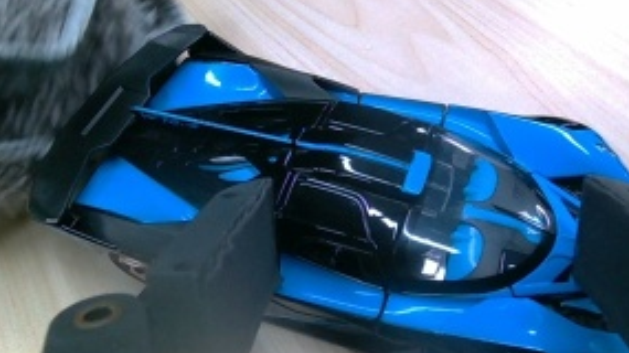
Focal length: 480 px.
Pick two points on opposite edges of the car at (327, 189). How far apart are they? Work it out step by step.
Real size ≈ 12.5 cm
Edges: (83, 107), (570, 272)
Apparent size = √((570 − 83)² + (272 − 107)²) = 514 px
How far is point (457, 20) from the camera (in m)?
0.188
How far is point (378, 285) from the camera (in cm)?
10.0
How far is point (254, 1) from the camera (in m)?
0.204
